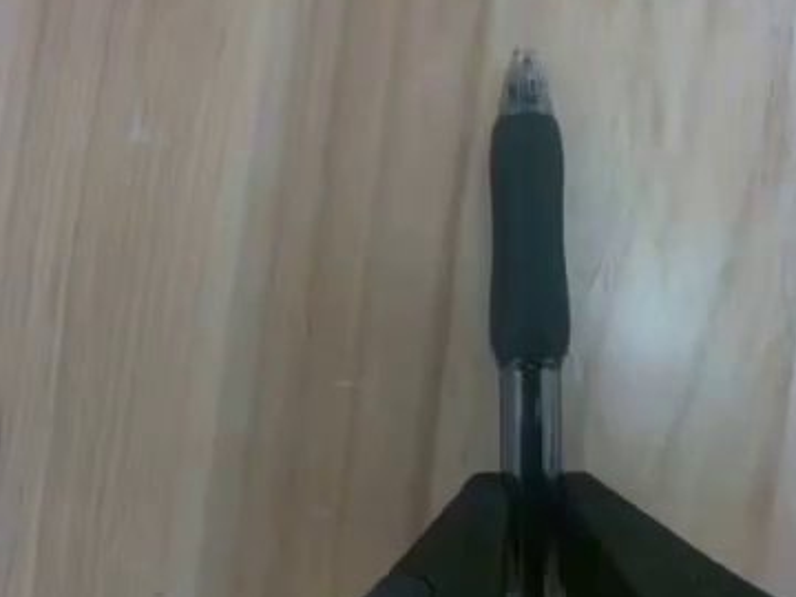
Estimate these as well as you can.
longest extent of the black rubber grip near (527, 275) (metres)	0.033
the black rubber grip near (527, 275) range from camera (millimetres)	96
